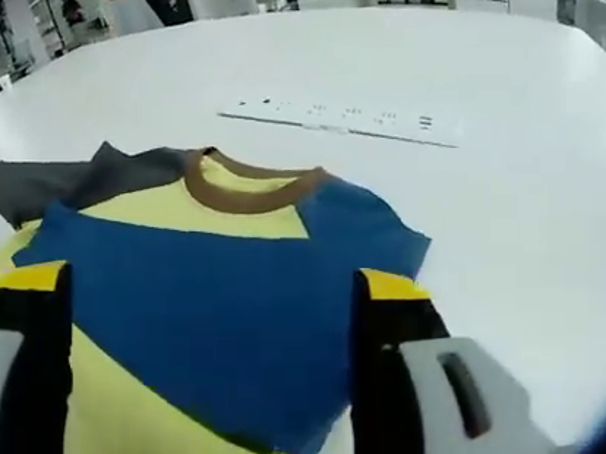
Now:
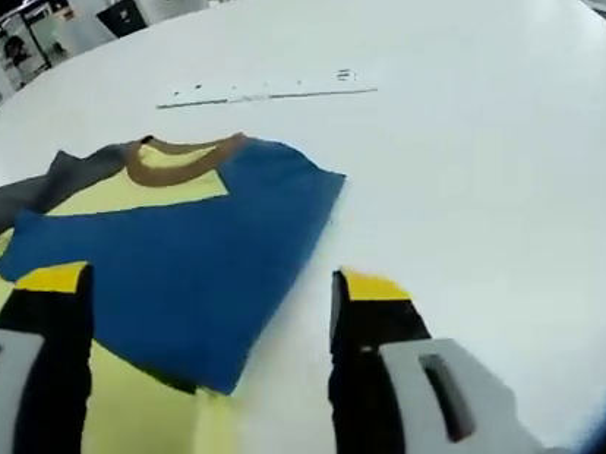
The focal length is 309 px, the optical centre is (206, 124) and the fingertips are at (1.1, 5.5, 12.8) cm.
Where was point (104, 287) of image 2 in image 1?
[148, 316]
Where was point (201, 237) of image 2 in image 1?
[277, 284]
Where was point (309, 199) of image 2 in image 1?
[396, 263]
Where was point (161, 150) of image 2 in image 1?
[228, 167]
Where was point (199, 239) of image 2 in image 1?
[275, 286]
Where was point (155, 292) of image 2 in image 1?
[220, 338]
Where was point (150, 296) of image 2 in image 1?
[212, 341]
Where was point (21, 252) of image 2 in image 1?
[47, 250]
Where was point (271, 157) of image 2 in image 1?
[357, 204]
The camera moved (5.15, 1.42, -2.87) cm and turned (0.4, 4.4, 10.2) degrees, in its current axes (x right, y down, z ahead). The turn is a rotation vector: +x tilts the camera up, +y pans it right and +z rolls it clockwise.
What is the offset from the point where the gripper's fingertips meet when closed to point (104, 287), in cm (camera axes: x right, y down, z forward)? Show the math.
In image 1: (148, 316)
Lens distortion: too large to triangulate
Depth by eye ≈ 19.2 cm
Right of the camera ≈ -7.4 cm
Down from the camera ≈ 11.8 cm
From the fingertips = (right, down, depth) − fingertips = (-7.4, 11.8, 19.2) − (1.1, 5.5, 12.8) = (-8.5, 6.3, 6.4) cm
Between the fingers? no
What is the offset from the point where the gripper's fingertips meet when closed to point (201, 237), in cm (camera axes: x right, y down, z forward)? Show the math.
In image 1: (277, 284)
Lens distortion: too large to triangulate
Depth by eye ≈ 20.2 cm
Right of the camera ≈ -0.4 cm
Down from the camera ≈ 7.8 cm
From the fingertips = (right, down, depth) − fingertips = (-0.4, 7.8, 20.2) − (1.1, 5.5, 12.8) = (-1.5, 2.3, 7.4) cm
Between the fingers? no
